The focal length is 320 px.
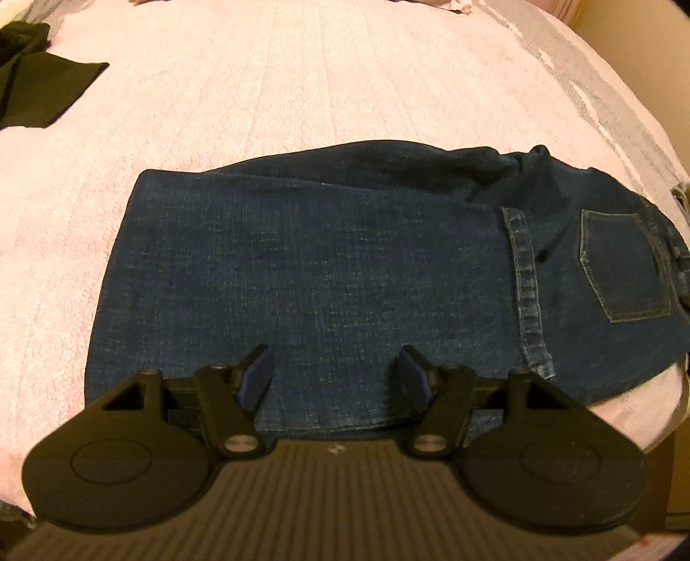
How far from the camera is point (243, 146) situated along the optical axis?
22.4 cm

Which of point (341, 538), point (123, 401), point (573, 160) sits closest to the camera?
point (341, 538)

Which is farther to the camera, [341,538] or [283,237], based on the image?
[283,237]

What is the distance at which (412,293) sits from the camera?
181mm

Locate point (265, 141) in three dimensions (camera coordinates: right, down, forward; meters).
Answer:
(-0.061, -0.112, 0.229)

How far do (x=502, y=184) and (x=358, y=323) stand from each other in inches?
6.36

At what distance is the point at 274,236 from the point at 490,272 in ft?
0.456

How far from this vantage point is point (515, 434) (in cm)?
6.1

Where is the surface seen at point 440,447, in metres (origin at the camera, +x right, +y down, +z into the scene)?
(0.021, 0.035, 0.061)

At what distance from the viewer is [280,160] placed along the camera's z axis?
0.204 meters

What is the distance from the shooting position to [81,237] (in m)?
0.171

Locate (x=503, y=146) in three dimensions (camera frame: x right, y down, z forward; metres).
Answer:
(0.159, -0.137, 0.271)

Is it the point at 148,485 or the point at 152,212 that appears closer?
the point at 148,485

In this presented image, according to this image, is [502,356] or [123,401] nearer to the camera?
[123,401]

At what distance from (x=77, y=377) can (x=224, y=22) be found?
475 mm

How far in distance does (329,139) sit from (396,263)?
0.123 metres

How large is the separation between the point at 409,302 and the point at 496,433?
0.389ft

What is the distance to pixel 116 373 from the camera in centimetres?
12.5

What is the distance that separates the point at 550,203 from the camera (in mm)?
228

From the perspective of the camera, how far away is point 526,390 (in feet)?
0.256

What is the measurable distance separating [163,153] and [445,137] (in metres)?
0.243

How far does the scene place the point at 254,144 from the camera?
226 millimetres

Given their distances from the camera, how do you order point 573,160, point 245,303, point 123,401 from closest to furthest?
point 123,401 < point 245,303 < point 573,160
